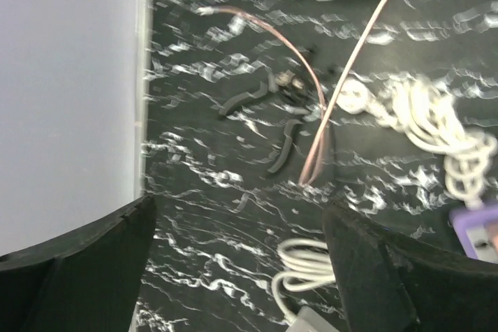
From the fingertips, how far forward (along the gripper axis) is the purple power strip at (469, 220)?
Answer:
roughly 5.8 centimeters
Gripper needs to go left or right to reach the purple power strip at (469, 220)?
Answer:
right
